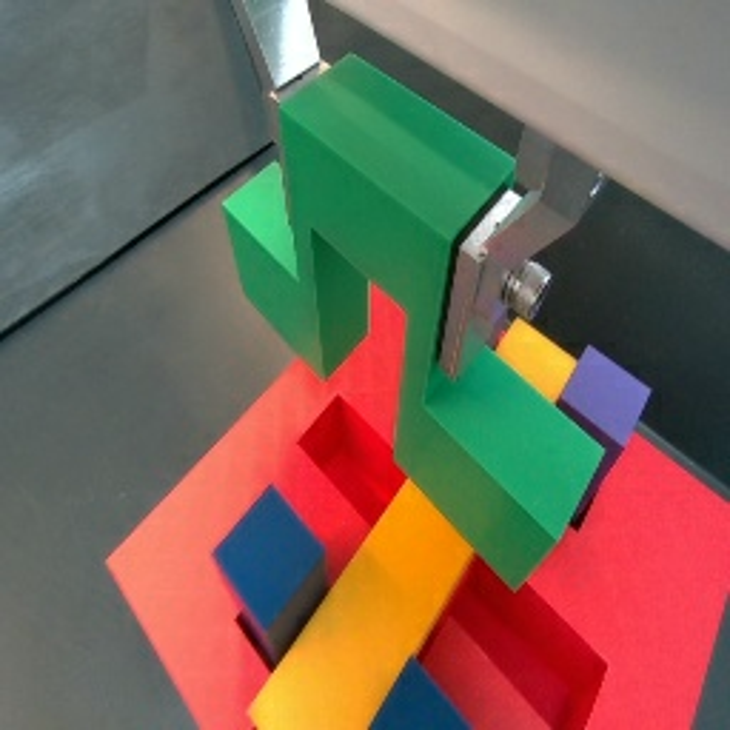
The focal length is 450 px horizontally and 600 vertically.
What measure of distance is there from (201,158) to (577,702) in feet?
1.44

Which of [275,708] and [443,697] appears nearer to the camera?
[443,697]

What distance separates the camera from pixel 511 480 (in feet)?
0.45

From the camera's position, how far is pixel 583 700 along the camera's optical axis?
204 mm

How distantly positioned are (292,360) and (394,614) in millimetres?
192

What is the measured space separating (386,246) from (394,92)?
3.6 cm

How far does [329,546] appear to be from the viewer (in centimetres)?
22.0

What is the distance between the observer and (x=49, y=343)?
0.35 m

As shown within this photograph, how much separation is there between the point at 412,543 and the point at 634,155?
152 millimetres

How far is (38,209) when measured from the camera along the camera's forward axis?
0.36m

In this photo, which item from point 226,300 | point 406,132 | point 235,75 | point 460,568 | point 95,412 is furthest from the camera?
point 235,75

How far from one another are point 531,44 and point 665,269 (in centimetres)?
26.0

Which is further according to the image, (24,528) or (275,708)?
(24,528)

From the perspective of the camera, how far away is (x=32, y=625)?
0.25m

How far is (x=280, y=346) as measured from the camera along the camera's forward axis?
34.8 centimetres

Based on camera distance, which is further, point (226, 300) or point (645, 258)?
point (226, 300)

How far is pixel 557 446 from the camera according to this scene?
141 millimetres

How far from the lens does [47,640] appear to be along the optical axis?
248mm

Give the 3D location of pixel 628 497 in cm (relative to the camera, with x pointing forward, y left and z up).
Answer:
(23.1, -14.3, -5.2)

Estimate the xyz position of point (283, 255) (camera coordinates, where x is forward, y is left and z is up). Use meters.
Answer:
(0.179, 0.029, 0.033)

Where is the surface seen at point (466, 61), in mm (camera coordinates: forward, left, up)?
(77, -19, 40)

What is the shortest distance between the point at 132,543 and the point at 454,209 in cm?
19.9

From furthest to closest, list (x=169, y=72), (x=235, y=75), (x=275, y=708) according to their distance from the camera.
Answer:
(x=235, y=75), (x=169, y=72), (x=275, y=708)
